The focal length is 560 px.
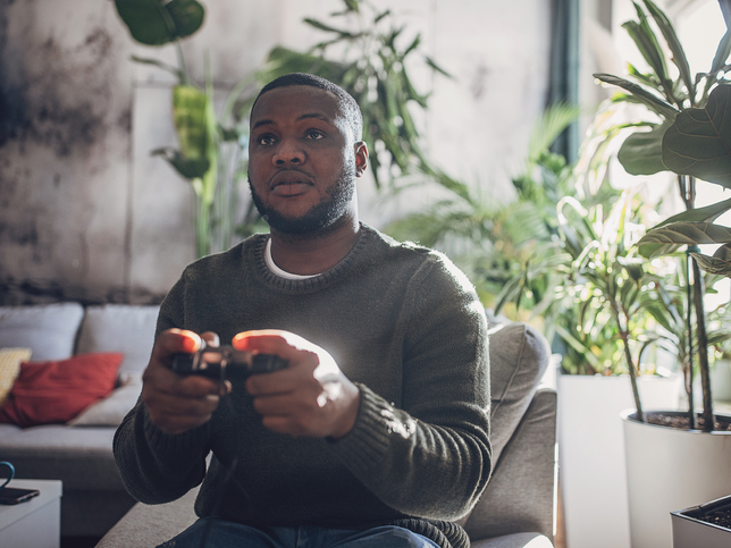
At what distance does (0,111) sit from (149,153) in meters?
0.86

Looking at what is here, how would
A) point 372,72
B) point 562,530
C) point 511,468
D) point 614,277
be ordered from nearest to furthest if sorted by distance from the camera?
point 511,468
point 614,277
point 562,530
point 372,72

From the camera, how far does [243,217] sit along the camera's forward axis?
326 cm

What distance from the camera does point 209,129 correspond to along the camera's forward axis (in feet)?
8.61

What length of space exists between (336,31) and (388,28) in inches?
37.6

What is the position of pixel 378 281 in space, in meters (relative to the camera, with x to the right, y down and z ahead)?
(0.02, 0.01, 1.01)

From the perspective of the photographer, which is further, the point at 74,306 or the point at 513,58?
the point at 513,58

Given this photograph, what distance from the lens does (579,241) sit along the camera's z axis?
1.50 m

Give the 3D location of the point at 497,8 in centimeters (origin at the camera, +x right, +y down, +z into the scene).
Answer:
(78, -156, 330)

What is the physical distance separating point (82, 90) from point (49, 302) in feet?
3.98

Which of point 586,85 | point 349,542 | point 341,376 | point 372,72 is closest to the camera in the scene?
point 341,376

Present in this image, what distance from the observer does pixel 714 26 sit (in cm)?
235

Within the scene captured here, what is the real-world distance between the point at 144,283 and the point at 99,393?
3.35 ft

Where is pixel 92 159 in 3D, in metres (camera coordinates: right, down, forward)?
(-1.54, -0.65, 3.21)

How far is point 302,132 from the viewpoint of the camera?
100 centimetres

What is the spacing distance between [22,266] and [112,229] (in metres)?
0.55

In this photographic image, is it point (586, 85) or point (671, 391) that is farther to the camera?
point (586, 85)

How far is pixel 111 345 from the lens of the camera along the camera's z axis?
102 inches

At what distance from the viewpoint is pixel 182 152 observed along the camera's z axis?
2763mm

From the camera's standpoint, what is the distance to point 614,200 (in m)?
2.32

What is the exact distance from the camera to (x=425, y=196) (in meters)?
3.28

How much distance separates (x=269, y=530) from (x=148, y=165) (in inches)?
108

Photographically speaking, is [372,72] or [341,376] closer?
[341,376]
